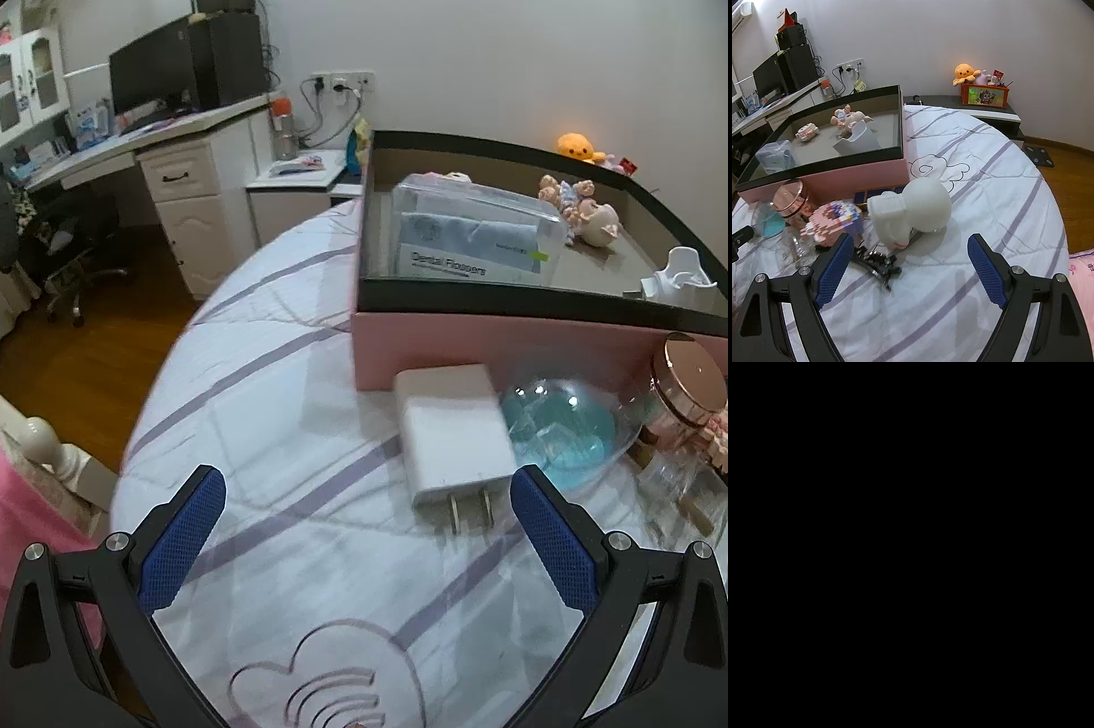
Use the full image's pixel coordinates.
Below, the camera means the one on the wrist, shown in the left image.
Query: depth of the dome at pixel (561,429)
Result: 12.5 cm
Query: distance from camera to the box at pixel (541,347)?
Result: 12.7 cm
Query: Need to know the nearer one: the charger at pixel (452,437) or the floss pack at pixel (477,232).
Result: the charger
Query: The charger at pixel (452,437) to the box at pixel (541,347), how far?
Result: 5.3 cm
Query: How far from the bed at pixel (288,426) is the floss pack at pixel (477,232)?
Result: 12.5 cm
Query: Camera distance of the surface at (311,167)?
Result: 104.2 cm
